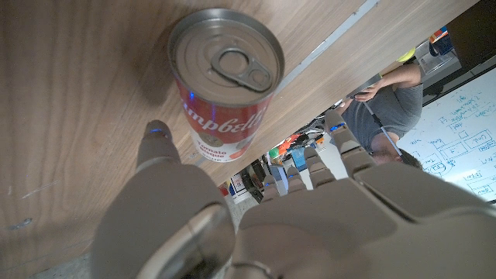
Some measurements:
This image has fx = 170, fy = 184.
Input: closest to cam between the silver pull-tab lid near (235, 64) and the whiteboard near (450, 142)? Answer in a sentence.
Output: It's the silver pull-tab lid.
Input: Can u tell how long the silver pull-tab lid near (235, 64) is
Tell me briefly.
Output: 4 cm or so.
